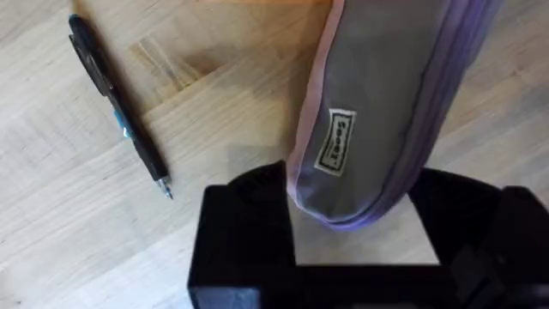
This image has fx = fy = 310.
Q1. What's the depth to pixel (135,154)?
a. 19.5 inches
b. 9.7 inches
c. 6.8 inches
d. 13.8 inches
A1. b. 9.7 inches

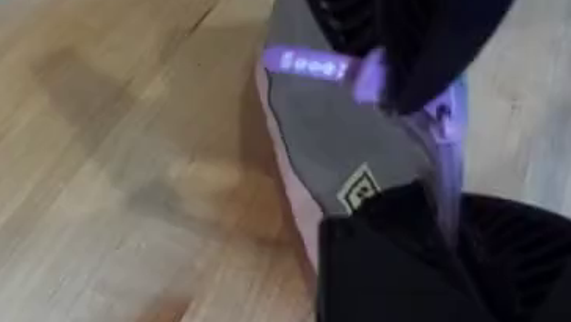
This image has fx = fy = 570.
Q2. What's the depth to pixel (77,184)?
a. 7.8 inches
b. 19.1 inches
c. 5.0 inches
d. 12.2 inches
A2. d. 12.2 inches

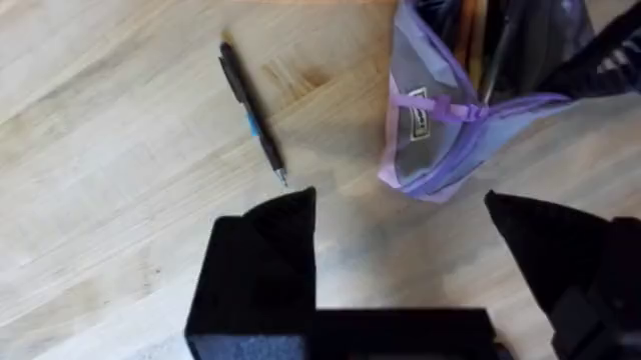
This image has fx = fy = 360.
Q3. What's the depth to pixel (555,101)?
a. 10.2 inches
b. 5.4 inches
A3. a. 10.2 inches

